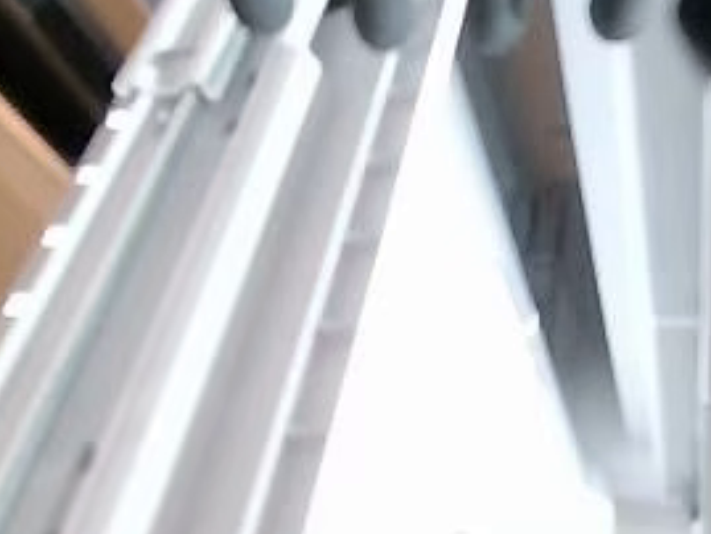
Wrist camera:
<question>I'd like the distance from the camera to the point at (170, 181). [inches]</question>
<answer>12.5 in from the camera.</answer>
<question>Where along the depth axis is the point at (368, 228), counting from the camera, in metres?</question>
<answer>Roughly 0.266 m from the viewpoint.</answer>
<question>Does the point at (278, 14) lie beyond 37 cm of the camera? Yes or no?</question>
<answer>no</answer>
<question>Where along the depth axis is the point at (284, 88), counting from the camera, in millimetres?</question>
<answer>Looks like 311 mm.</answer>
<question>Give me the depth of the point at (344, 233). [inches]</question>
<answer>10.6 in, roughly.</answer>
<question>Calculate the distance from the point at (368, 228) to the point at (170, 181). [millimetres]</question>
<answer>Approximately 91 mm.</answer>
